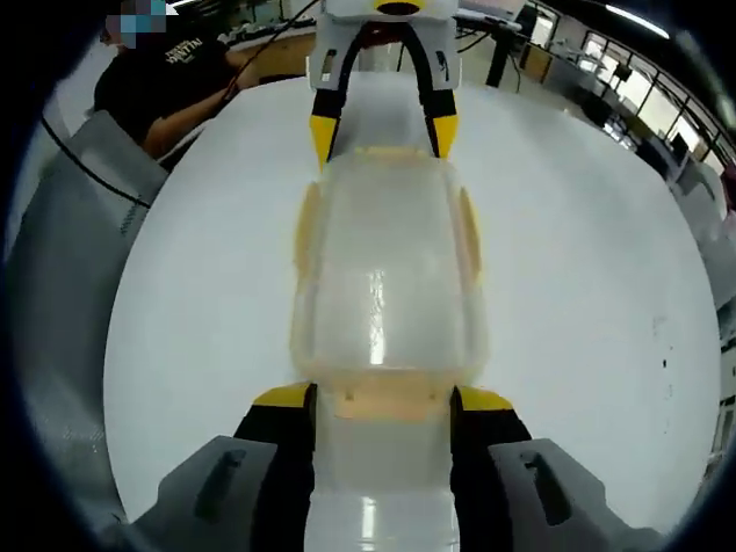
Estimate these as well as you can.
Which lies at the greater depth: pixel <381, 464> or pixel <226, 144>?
pixel <226, 144>
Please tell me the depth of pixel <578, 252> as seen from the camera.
about 16 cm
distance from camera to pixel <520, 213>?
about 18 cm
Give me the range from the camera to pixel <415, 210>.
about 15 cm
